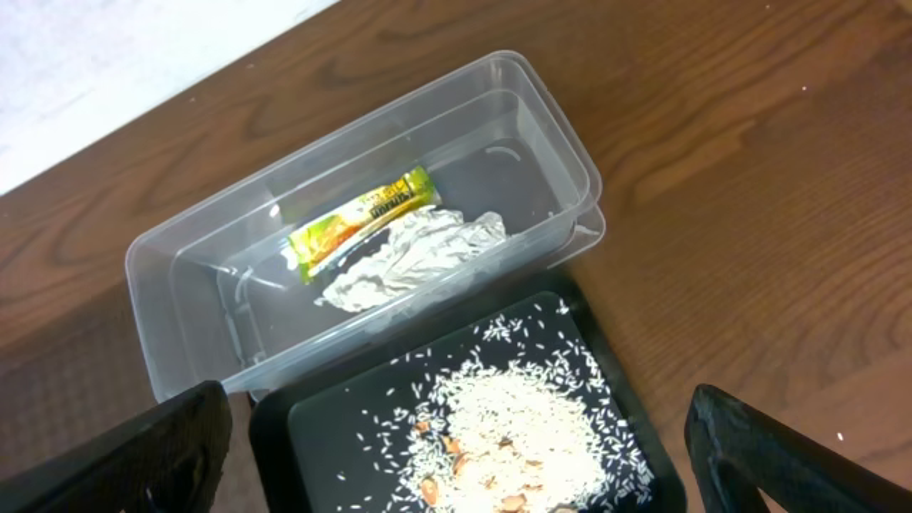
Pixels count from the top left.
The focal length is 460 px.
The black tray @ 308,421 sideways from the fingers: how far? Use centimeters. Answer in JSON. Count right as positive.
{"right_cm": -11.8}
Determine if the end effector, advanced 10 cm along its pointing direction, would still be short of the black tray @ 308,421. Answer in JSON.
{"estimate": true}
